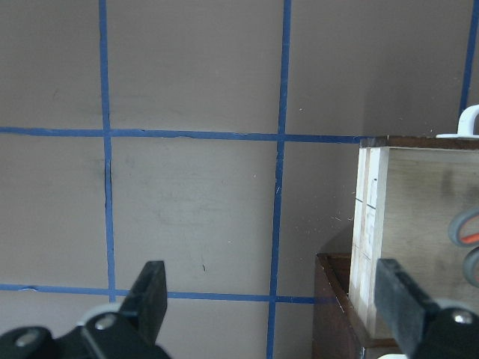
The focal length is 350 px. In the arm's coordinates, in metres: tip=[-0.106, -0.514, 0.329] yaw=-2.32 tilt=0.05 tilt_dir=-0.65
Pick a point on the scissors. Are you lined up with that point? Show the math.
Scissors: at (465, 217)
Going straight down, the gripper lands at: (260, 169)
Offset right in the picture ≈ 0.212 m
Offset up in the picture ≈ -0.037 m
Picture right, in the arm's axes = (cos(yaw), sin(yaw)) = (cos(-2.32), sin(-2.32)) = (-0.681, -0.732)
Picture up, in the arm's axes = (-sin(yaw), cos(yaw)) = (0.732, -0.681)
Move = offset right × picture right + offset up × picture up = 0.212 × (-0.681, -0.732) + (-0.037) × (0.732, -0.681) = (-0.171, -0.130) m
Target = tip + move = (-0.106, -0.514) + (-0.171, -0.130) = (-0.277, -0.644) m
Distance to move = √((-0.171)² + (-0.130)²) = 0.215 m
Lined up (within 0.02 m)? 0.215 ≥ 0.02, so no
